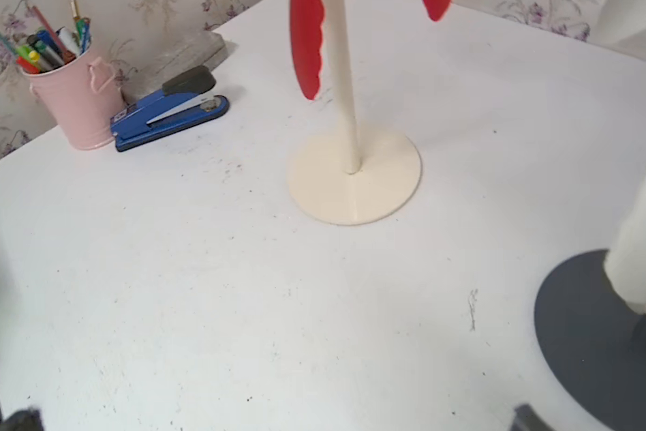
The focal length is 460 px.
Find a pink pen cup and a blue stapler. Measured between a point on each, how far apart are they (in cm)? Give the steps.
Pink pen cup: pixel (79, 91), depth ≈ 56.6 cm
Blue stapler: pixel (147, 120), depth ≈ 58.9 cm
Offset across the image ≈ 8.4 cm
Depth offset = 58.9 - 56.6 = 2.3 cm
Total distance = √(offset across the image² + depth offset²) = √(8.4² + 2.3²) = 8.7 cm
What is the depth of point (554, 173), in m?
0.430
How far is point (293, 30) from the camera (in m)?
0.305
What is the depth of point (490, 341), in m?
0.343
